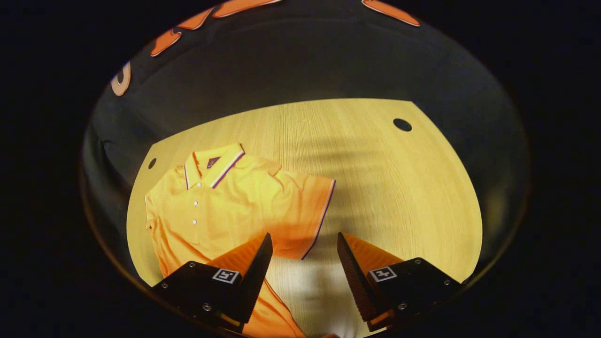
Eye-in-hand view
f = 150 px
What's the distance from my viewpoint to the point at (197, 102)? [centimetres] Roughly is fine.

roughly 31 cm

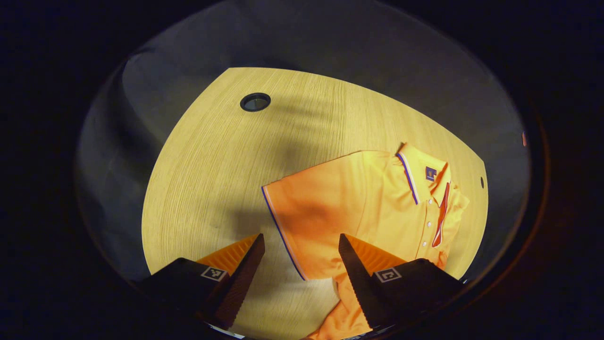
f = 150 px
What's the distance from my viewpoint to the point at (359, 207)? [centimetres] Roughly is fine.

roughly 21 cm

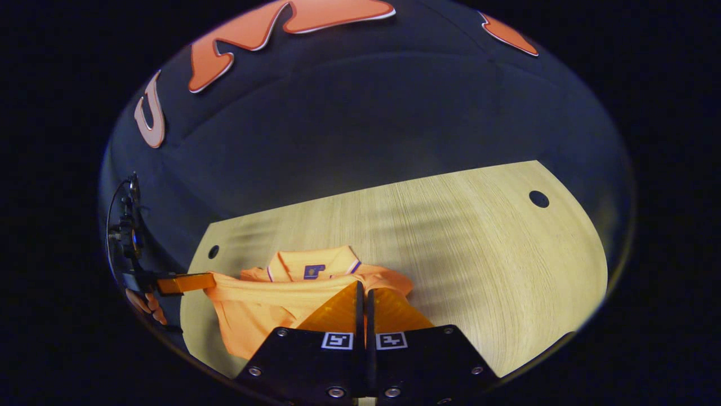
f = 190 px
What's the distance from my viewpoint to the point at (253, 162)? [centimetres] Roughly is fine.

roughly 30 cm

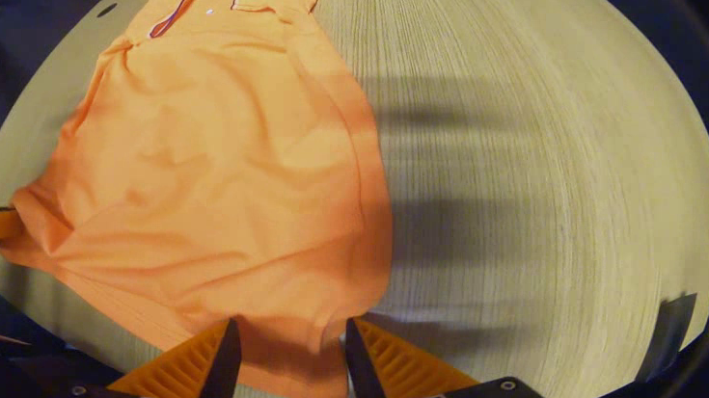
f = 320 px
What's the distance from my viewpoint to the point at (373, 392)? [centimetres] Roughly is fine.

roughly 9 cm

